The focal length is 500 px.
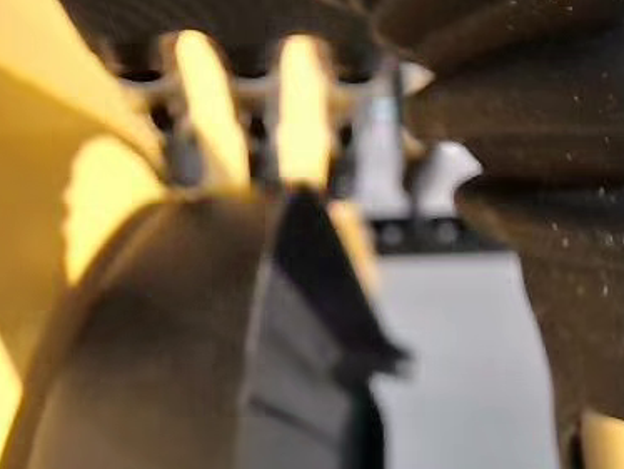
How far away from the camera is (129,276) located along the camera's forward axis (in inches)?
4.29

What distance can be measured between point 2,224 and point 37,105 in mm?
26

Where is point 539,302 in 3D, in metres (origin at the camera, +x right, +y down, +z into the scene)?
(0.028, 0.009, 0.064)

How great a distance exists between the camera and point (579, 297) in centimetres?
5.8

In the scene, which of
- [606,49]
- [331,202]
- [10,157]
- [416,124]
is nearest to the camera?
[606,49]

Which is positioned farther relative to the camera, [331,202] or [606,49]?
[331,202]

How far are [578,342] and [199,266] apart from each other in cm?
7.2

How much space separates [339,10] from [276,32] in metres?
0.012

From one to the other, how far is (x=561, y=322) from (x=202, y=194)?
0.090 meters

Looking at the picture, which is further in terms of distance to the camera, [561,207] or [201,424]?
[201,424]

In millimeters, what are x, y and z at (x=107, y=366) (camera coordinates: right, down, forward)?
(-41, 27, 97)

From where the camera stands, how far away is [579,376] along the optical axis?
6.1 centimetres

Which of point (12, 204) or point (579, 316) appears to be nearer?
point (579, 316)

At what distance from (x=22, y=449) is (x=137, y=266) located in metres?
0.046

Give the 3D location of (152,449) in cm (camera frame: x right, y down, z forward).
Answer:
(-2.9, 4.0, 8.7)

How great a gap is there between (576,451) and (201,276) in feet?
0.239

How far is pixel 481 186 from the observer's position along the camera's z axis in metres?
0.068

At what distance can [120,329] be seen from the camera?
0.101m

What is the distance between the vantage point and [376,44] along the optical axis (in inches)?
3.89

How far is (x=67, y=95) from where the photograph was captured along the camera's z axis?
0.112 metres

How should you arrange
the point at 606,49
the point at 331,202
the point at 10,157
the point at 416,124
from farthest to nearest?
the point at 331,202, the point at 10,157, the point at 416,124, the point at 606,49

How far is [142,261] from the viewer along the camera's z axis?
11.1 cm

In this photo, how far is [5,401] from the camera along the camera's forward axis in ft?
0.318
